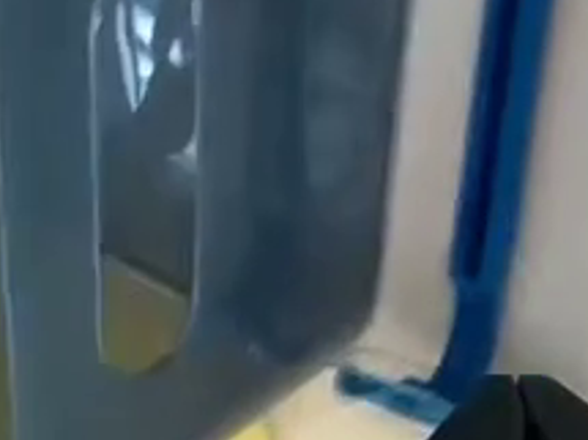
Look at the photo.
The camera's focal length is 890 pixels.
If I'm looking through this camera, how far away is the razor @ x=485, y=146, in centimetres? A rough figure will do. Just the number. 16
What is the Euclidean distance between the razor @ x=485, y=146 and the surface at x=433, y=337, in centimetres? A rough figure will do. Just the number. 4
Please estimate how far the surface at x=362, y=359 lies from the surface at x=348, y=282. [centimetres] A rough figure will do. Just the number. 3
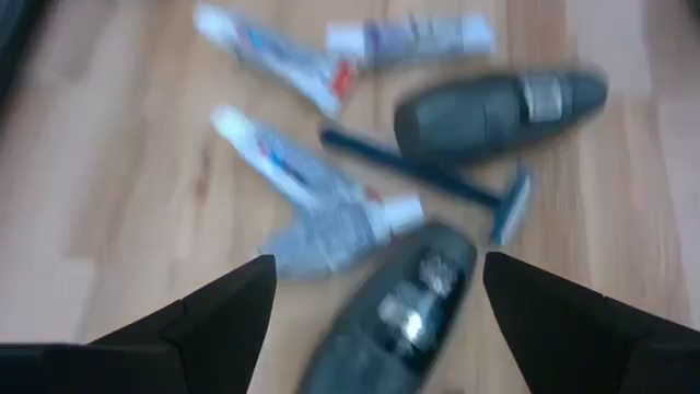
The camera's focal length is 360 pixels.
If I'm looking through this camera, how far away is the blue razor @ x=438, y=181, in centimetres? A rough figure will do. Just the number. 19
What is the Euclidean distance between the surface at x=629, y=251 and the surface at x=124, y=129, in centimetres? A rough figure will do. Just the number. 30
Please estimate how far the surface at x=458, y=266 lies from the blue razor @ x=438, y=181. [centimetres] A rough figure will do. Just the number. 5
